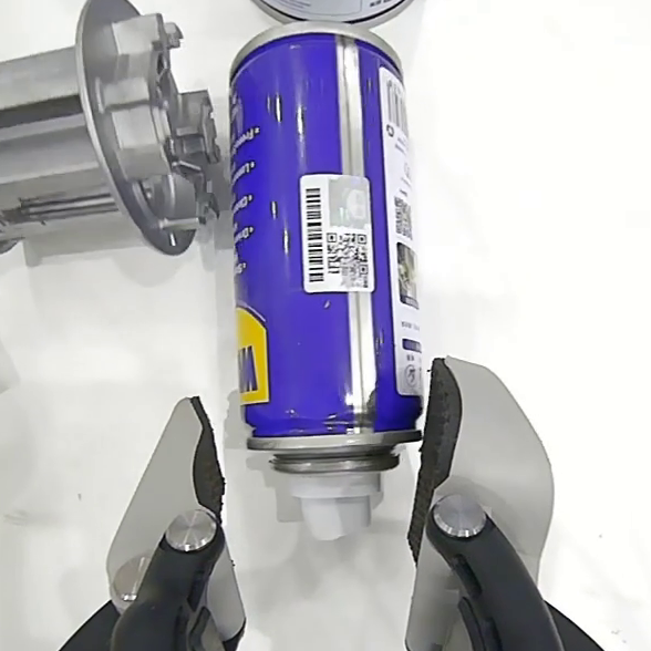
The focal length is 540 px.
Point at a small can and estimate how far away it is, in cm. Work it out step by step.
Position in the image: (319, 254)
Edges: (315, 24), (339, 536)
Apparent size = sqrt((339 - 315)^2 + (536 - 24)^2) = 513 px
Real size ≈ 11.2 cm
Distance = focal length * real size / apparent size = 540 * 11.2 / 513 = 11.8 cm
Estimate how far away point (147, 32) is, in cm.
11.5
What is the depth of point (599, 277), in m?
0.158
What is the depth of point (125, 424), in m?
0.157
